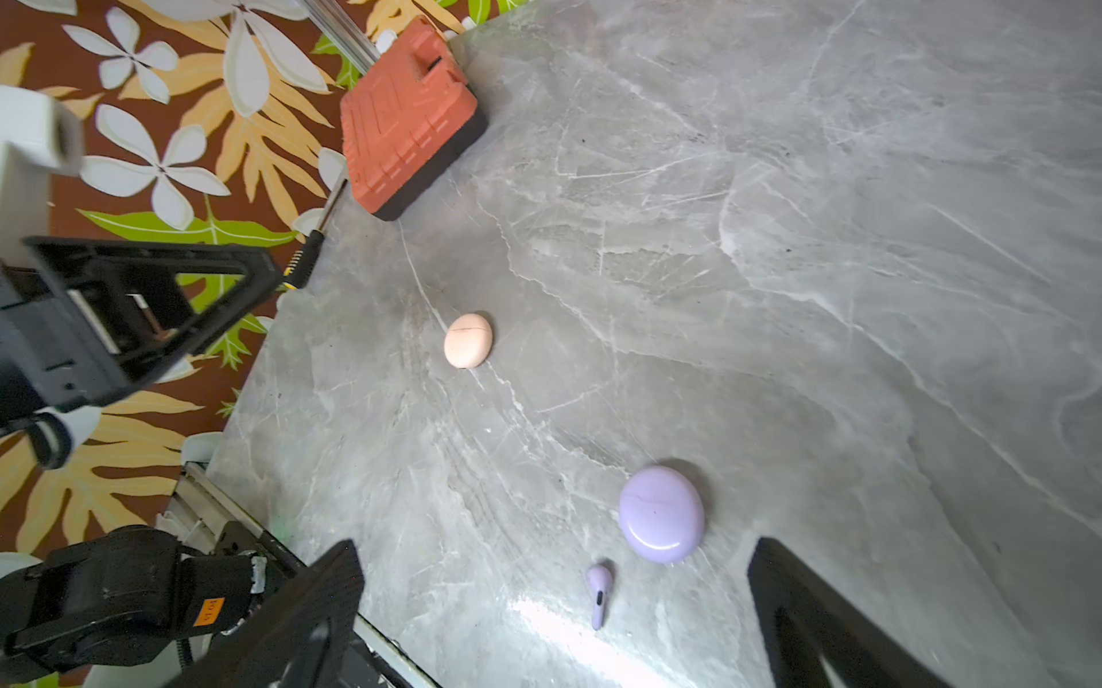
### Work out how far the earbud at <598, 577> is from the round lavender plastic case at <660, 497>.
They're about 6.1 centimetres apart.

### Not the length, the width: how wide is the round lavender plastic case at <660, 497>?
Around 4.8 centimetres across.

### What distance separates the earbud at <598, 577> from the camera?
Roughly 23.6 centimetres.

